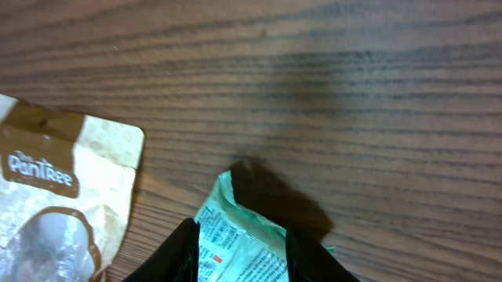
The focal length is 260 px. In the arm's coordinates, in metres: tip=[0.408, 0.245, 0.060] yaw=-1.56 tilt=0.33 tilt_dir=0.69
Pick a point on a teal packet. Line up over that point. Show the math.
Teal packet: at (241, 238)
Spot straight below the gripper: (271, 178)
Offset right in the image ≈ -0.010 m
Offset up in the image ≈ -0.022 m
Image right, in the arm's axes = (cos(yaw), sin(yaw)) = (cos(-1.56), sin(-1.56)) = (0.011, -1.000)
Image up, in the arm's axes = (-sin(yaw), cos(yaw)) = (1.000, 0.011)
Move = offset right × image right + offset up × image up = -0.010 × (0.011, -1.000) + (-0.022) × (1.000, 0.011) = (-0.022, 0.010) m
Goal = tip + move = (0.408, 0.245) + (-0.022, 0.010) = (0.386, 0.255) m
Distance to move = √((-0.022)² + 0.010²) = 0.024 m
Lined up to begin with (within 0.02 m)? 0.024 ≥ 0.02, so no
